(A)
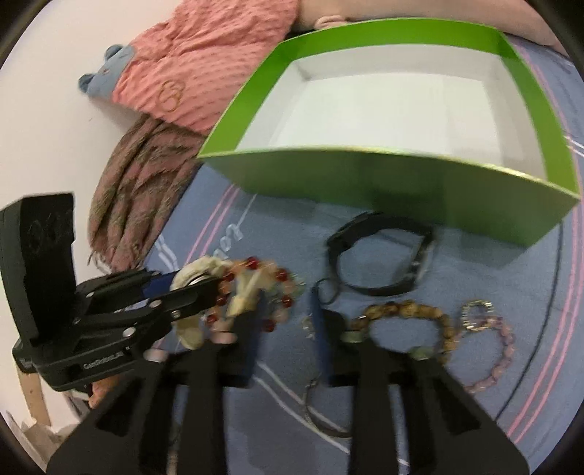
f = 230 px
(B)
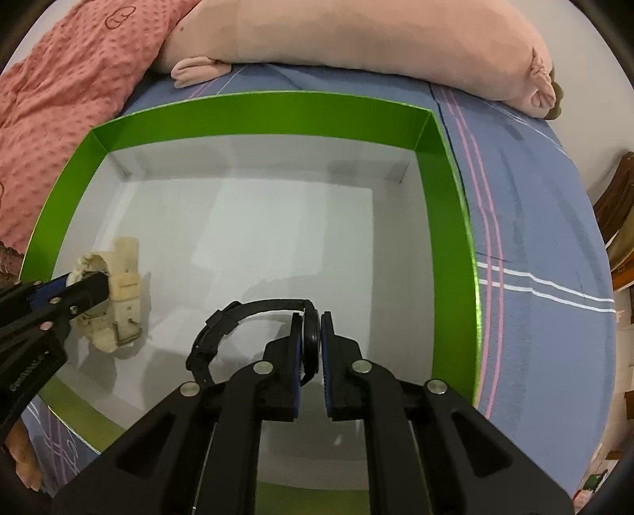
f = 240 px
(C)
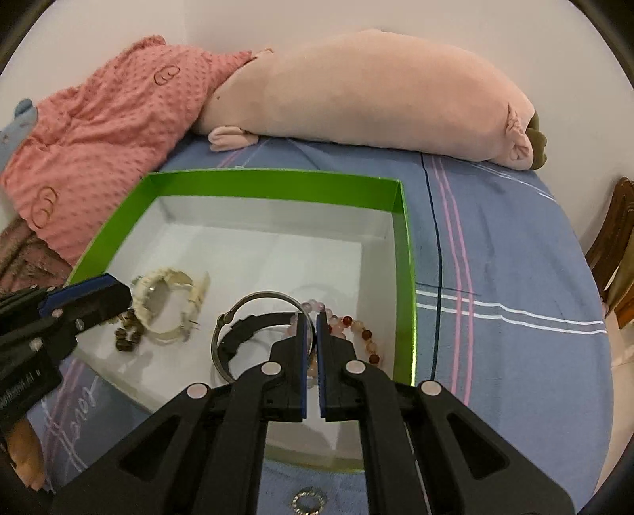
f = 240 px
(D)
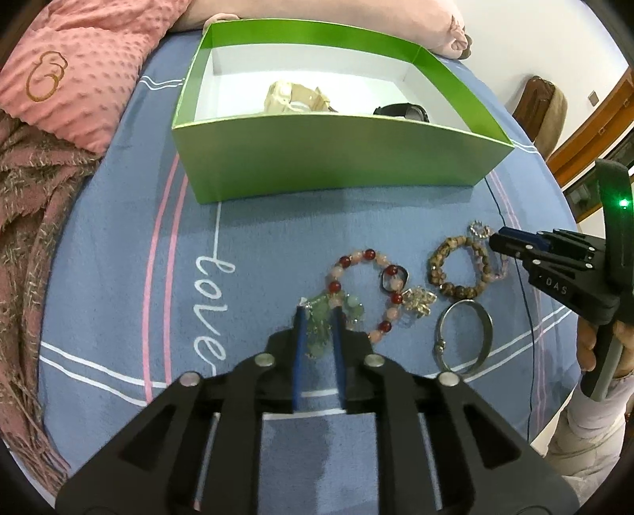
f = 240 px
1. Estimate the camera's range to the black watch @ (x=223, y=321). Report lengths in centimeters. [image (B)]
12.6
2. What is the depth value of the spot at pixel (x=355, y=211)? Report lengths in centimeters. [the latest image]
17.9
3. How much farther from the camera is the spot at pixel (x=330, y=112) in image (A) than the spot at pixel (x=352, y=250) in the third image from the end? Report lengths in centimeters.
6.1
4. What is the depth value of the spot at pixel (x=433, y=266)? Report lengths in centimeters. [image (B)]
11.3
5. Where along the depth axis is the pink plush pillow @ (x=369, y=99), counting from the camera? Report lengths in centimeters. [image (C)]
29.2
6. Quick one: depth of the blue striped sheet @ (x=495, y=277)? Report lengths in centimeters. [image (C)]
20.9
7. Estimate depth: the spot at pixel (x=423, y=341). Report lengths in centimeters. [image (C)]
17.9
